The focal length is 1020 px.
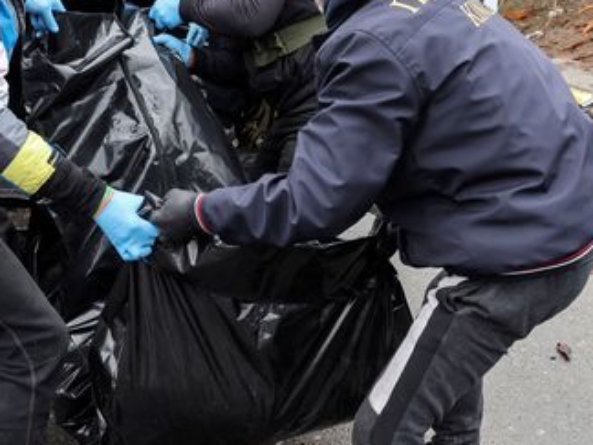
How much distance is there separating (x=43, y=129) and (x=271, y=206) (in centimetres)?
114

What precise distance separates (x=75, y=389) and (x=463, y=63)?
50.3 inches

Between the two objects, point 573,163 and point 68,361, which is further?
point 68,361

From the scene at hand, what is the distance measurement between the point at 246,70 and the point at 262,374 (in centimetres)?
140

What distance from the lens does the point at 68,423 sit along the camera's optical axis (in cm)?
261

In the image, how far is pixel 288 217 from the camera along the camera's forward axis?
210cm

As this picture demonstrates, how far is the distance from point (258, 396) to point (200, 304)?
0.88ft

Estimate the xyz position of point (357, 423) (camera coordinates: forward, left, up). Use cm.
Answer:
(229, -14, -45)

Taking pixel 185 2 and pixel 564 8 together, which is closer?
pixel 185 2

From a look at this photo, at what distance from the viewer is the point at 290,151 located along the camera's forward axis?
337 centimetres

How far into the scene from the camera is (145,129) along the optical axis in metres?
2.84

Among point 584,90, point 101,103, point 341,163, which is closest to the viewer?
point 341,163

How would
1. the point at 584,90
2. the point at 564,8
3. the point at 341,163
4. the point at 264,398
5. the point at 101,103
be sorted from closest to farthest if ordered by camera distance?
the point at 341,163
the point at 264,398
the point at 101,103
the point at 584,90
the point at 564,8

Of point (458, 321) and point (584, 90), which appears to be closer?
point (458, 321)

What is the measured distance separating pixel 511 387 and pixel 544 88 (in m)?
1.75

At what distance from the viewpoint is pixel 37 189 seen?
2.19m

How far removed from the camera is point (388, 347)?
8.59 ft

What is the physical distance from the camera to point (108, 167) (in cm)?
284

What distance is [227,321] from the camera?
2.44 m

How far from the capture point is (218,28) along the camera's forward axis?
3.21 m

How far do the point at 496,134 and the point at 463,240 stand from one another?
0.23 meters

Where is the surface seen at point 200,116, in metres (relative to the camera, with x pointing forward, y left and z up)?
(2.92, 0.28, 0.31)

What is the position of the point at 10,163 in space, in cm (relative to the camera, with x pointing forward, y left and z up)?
(215, 61, 12)
